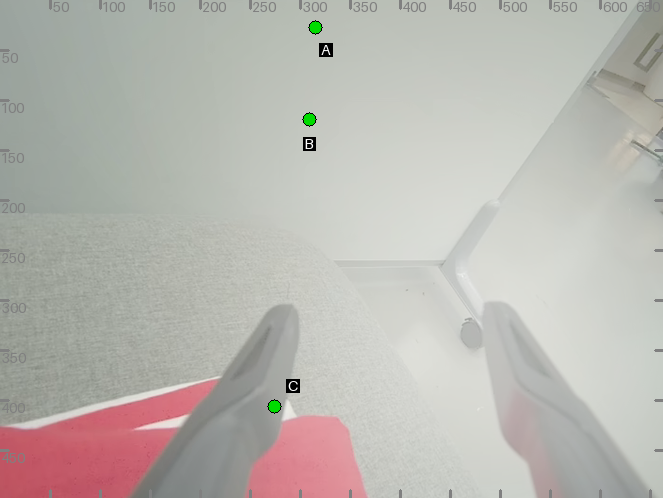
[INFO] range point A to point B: 11.0 centimeters
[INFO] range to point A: 50.6 centimeters
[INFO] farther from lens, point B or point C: point B
